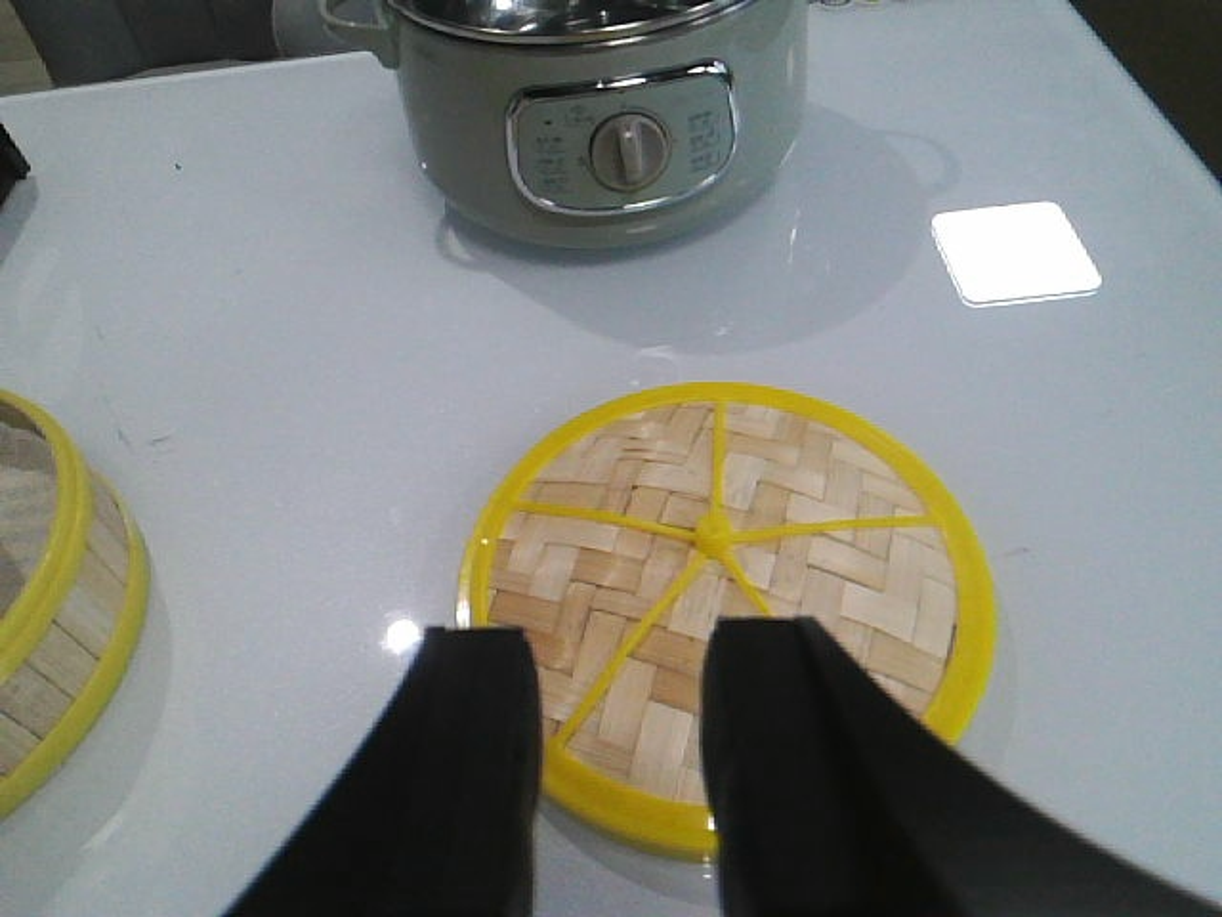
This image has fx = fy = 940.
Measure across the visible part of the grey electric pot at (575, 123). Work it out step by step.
Actual size ~ 22.3 cm
Edge pixels: (409, 124), (799, 124)
Size in the image = 799 - 409 = 390 px
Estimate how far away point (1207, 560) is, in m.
0.40
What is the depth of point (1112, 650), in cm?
38.0
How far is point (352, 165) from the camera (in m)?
0.65
